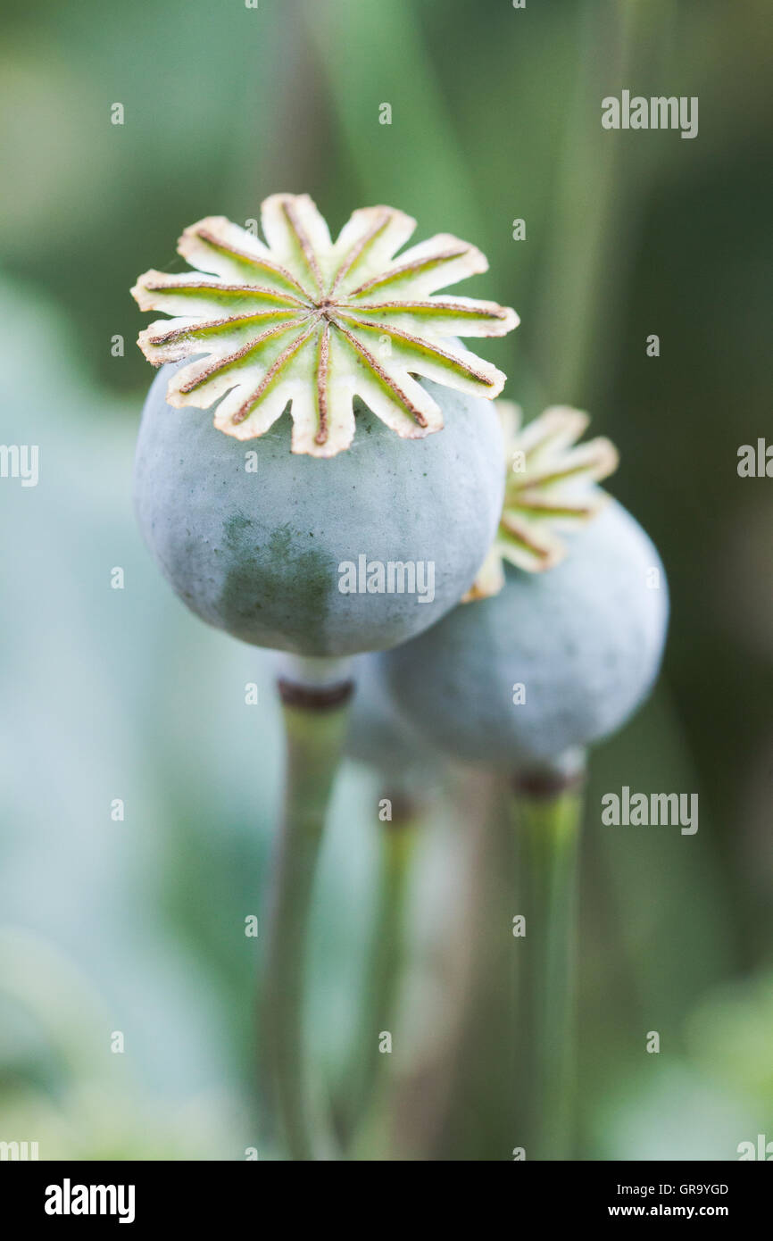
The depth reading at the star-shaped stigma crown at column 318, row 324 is 202 millimetres.
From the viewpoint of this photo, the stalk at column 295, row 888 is 242 millimetres away.
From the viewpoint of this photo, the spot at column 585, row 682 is 250 millimetres away.
